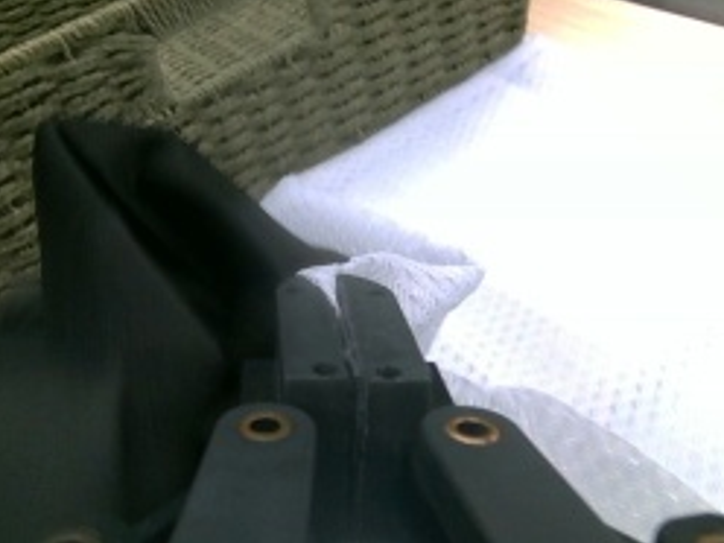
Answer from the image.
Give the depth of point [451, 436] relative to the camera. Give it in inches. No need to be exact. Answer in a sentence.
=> Measured from the camera, point [451, 436] is 3in away.
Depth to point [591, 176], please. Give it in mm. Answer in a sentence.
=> Point [591, 176] has a depth from the camera of 323mm.
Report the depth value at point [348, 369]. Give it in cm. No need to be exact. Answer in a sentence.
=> The z-distance from the camera to point [348, 369] is 8cm.
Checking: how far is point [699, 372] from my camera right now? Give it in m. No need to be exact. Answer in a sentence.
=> Point [699, 372] lies at roughly 0.25m from the camera.
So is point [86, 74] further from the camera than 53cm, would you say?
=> no
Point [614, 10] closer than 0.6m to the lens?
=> yes
